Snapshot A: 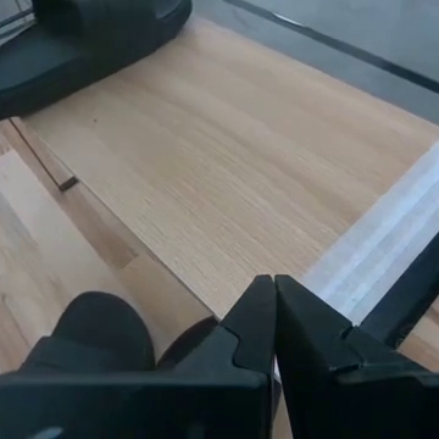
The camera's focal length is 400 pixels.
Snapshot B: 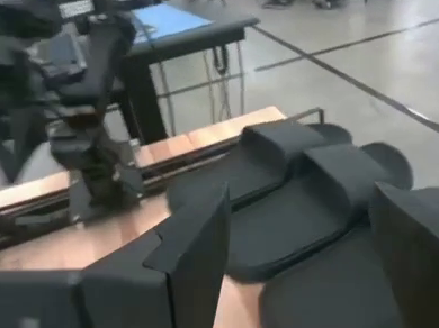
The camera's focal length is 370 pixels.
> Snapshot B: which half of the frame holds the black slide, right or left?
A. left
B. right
B
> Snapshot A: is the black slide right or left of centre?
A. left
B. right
A
